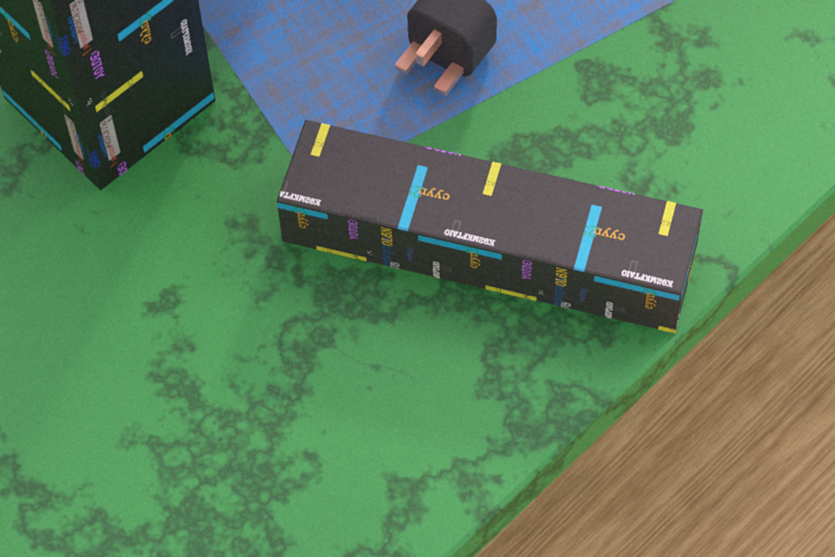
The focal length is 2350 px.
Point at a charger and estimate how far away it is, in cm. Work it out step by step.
Pixel: (449, 37)
Opposite edges: (408, 34), (487, 53)
Apparent span = sqrt((487 - 408)^2 + (53 - 34)^2) = 81 px
Real span: about 3.9 cm
Distance from the camera = focal length * real span / apparent span = 2350 * 3.9 / 81 = 113.1 cm
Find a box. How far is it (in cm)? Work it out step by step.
Pixel: (489, 225)
Opposite edges: (284, 177), (689, 271)
Apparent span = sqrt((689 - 284)^2 + (271 - 177)^2) = 416 px
Real span: about 18.3 cm
Distance from the camera = focal length * real span / apparent span = 2350 * 18.3 / 416 = 103.4 cm
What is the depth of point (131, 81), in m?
1.041
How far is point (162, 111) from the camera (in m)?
1.078
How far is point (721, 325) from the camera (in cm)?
197.5
